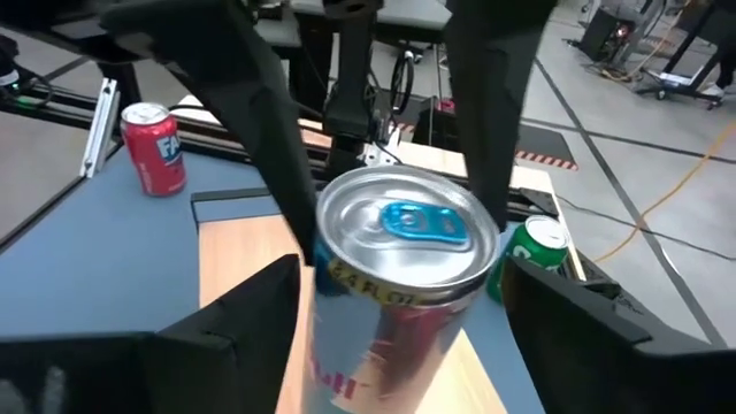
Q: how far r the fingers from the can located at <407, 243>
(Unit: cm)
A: 1.2
